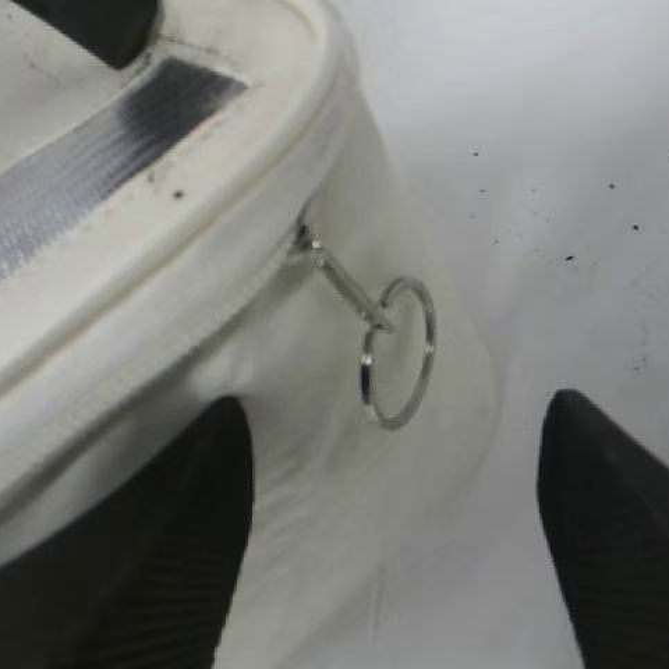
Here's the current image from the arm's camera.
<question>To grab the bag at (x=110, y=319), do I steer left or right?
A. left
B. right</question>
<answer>A</answer>
